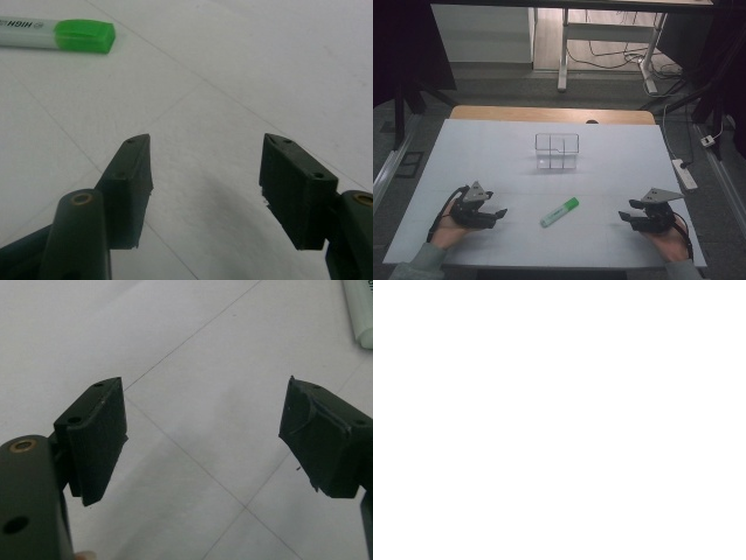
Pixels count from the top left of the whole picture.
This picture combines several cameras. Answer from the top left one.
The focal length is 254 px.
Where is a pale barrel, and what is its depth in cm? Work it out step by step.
Position in the image: (9, 29)
Edges: (8, 44), (9, 17)
Apparent size = √((9 − 8)² + (44 − 17)²) = 27 px
Real size ≈ 2.1 cm
Depth = focal length × real size ÷ apparent size = 254 × 2.1 ÷ 27 = 19.8 cm
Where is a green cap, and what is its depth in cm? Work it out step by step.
Position in the image: (83, 35)
Edges: (55, 36), (114, 36)
Apparent size = 114 − 55 = 59 px
Real size ≈ 4.3 cm
Depth = focal length × real size ÷ apparent size = 254 × 4.3 ÷ 59 = 18.5 cm
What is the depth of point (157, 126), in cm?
16.0
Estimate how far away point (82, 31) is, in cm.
18.7
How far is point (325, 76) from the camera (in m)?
0.176
